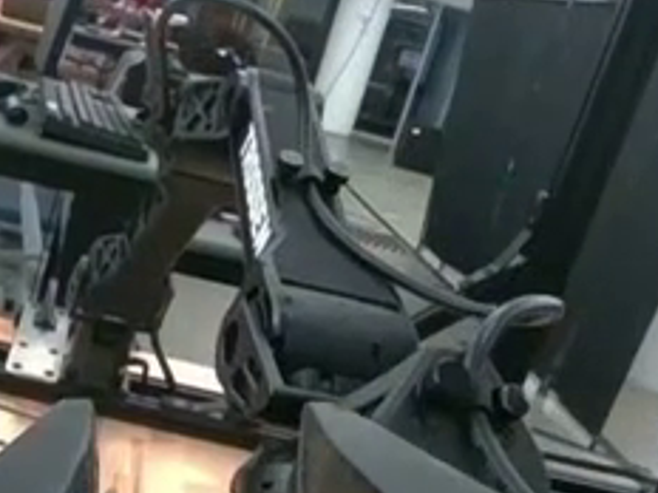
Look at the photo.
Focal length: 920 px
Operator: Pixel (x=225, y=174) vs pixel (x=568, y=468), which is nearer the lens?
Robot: pixel (x=225, y=174)
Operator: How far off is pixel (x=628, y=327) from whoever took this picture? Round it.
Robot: ~363 cm
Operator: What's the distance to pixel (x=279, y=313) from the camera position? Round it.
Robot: ~36 cm
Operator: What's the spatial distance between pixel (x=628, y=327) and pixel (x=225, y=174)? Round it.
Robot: ~326 cm
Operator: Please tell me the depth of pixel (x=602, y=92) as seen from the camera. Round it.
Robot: ~82 cm
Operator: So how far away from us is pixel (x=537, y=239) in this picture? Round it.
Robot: ~86 cm
